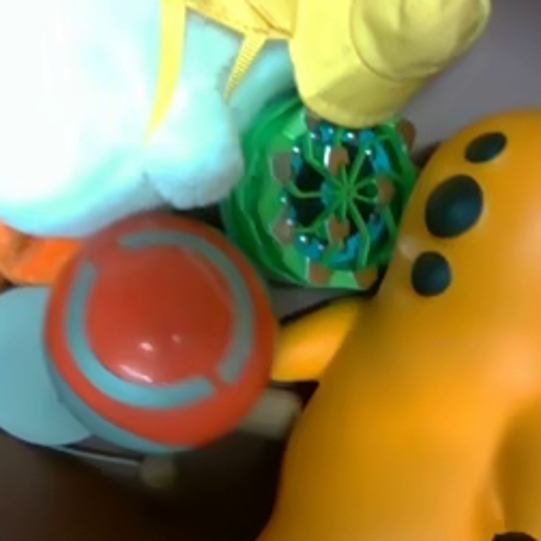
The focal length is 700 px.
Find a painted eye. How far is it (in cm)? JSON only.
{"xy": [456, 200], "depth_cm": 14.7}
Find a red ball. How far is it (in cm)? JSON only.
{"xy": [159, 308], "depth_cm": 15.2}
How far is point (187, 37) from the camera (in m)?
0.15
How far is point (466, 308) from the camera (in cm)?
14.7
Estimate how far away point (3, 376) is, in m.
0.21
